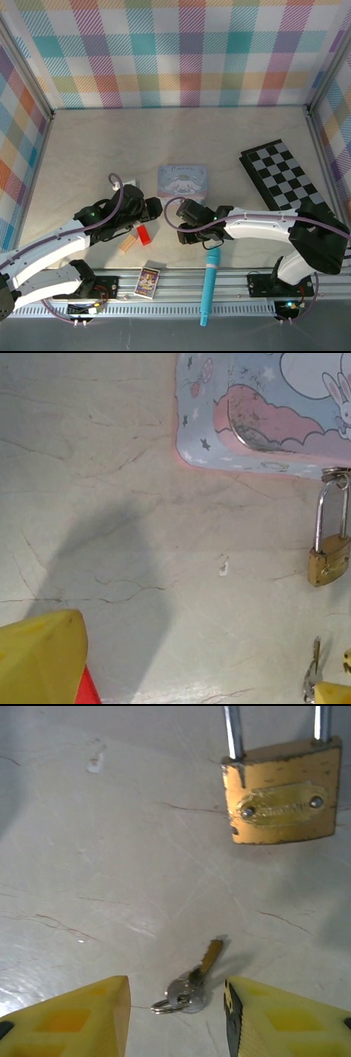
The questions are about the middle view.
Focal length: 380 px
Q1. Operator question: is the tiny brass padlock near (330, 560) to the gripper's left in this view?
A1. No.

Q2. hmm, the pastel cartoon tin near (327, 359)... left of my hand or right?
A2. right

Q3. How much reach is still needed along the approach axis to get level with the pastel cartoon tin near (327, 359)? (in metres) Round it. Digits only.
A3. 0.11

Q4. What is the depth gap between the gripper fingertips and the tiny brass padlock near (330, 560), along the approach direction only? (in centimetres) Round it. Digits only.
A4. 12

